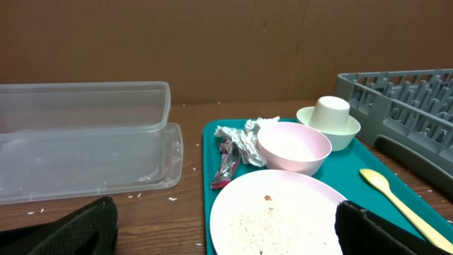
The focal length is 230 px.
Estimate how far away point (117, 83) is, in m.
0.425
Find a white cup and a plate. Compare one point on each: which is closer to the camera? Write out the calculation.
White cup: pixel (330, 112), depth ≈ 41.6 cm
Plate: pixel (274, 207), depth ≈ 30.6 cm
Depths: 30.6 < 41.6
Closer to the camera: plate
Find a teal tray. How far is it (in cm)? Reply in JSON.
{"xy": [337, 173], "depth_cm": 38.3}
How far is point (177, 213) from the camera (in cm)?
30.3
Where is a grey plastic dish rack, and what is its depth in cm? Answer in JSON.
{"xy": [413, 110], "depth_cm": 38.7}
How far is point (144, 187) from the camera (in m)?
0.336
